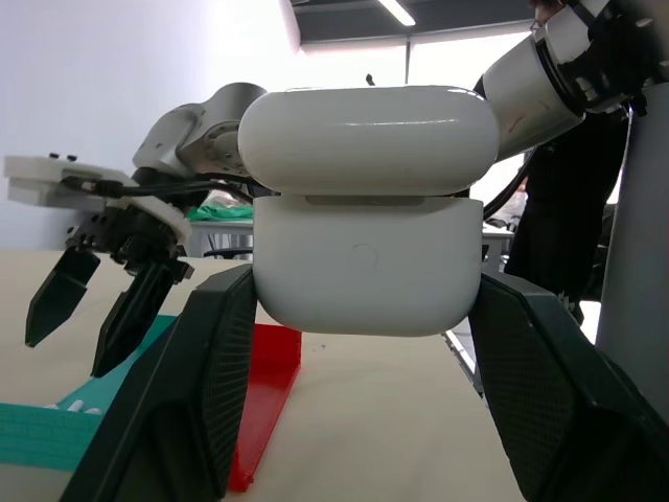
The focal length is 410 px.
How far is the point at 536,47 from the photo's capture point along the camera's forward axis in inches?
9.76

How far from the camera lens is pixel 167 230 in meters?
0.27

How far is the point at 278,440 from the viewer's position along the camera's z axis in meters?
0.25

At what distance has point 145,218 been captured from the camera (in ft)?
0.84

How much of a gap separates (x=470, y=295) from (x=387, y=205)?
25 mm

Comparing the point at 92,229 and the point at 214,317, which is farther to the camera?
the point at 92,229

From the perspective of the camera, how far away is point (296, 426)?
0.27 metres

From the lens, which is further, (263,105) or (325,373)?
(325,373)

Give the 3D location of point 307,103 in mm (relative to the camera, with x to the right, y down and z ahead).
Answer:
(-5, -28, 76)

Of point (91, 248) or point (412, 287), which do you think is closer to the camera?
point (412, 287)

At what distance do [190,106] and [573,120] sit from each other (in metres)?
0.26

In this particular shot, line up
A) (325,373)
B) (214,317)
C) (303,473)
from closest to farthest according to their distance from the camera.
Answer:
(214,317) < (303,473) < (325,373)

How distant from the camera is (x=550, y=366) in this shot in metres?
0.06

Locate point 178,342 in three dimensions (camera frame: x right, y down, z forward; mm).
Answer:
(-24, 14, 65)

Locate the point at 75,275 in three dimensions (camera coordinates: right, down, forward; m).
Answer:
(-0.162, 0.013, 0.257)

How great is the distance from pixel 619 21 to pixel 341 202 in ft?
0.78

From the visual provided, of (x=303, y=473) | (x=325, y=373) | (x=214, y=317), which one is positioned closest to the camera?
(x=214, y=317)

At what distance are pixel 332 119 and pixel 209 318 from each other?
41 mm

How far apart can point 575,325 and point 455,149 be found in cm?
3.6

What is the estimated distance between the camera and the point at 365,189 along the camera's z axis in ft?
0.26

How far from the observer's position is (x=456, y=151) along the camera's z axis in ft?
0.24

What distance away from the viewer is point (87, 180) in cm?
22.2
